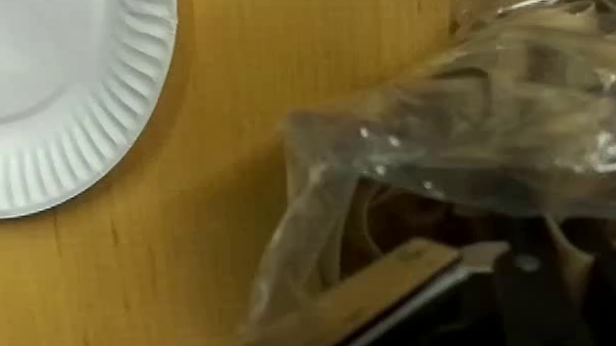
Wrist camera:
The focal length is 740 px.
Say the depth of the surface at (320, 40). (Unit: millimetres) 325 millimetres
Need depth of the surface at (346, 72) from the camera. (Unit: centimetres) 32.5 centimetres
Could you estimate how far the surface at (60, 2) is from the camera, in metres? 0.351 metres
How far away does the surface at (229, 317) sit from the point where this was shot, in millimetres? 374 millimetres
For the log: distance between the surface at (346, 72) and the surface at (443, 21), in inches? 1.9 inches
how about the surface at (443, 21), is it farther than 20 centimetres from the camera yes
